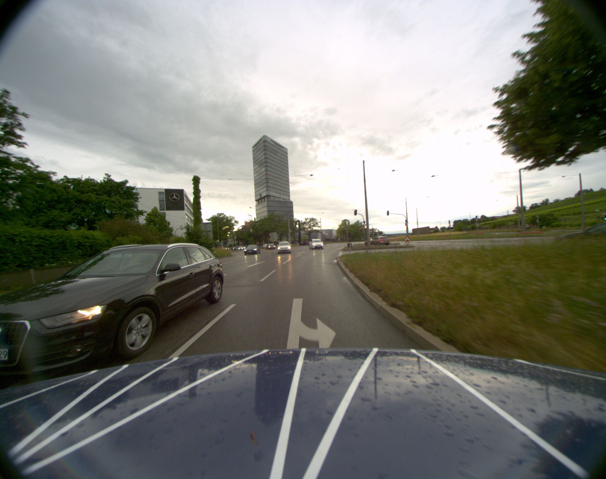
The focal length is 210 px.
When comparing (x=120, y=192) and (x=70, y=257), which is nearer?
(x=70, y=257)

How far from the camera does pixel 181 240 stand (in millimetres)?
27517

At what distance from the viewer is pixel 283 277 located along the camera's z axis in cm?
968

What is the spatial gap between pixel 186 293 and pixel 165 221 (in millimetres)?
73270

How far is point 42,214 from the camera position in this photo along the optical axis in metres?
25.8

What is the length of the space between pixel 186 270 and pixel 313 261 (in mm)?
11690

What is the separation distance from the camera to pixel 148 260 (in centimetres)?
397

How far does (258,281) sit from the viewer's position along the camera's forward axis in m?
8.99

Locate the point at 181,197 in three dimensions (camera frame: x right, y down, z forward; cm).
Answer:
(-4292, -1554, 7440)

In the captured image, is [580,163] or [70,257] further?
[70,257]

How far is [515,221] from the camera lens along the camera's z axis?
262ft

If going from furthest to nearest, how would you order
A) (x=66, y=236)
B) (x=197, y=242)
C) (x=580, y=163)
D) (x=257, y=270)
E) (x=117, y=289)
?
(x=197, y=242)
(x=66, y=236)
(x=257, y=270)
(x=580, y=163)
(x=117, y=289)

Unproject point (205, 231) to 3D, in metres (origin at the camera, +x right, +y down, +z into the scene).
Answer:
(-11.12, -1.20, 23.99)

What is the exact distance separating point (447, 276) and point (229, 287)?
275 inches

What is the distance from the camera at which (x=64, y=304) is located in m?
2.66

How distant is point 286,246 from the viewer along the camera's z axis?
86.6 ft

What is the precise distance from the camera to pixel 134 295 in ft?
10.2

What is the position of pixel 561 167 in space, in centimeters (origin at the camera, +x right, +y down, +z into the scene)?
(735, -211, 608)

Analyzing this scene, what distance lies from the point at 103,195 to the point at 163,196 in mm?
47250

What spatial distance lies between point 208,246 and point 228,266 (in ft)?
31.6

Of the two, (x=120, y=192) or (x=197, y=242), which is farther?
(x=120, y=192)

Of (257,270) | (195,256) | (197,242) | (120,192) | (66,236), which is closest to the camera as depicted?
(195,256)

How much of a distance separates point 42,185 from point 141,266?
565 inches
